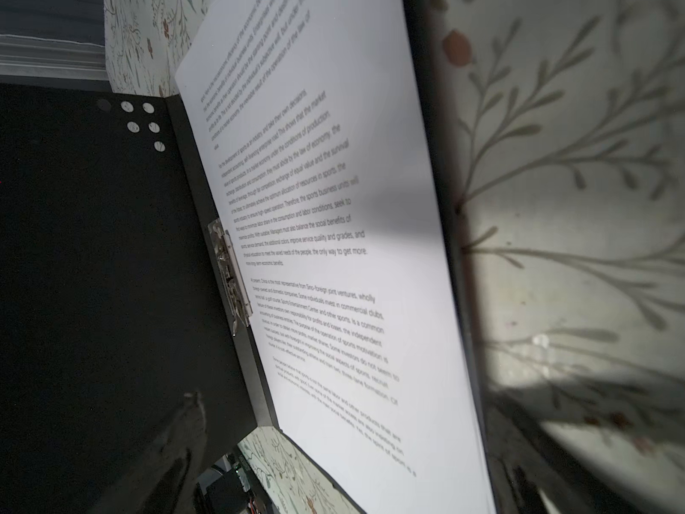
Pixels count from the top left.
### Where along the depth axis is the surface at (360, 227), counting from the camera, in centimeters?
Depth: 11.6 cm.

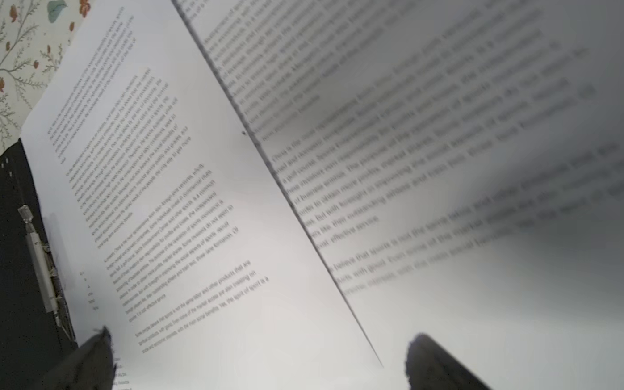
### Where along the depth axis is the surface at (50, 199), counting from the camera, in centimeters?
Depth: 25.2 cm.

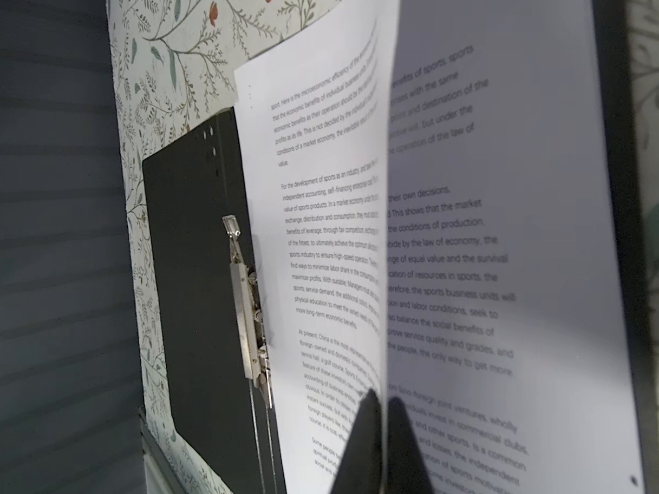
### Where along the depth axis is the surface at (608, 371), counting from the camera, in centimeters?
Depth: 10.1 cm.

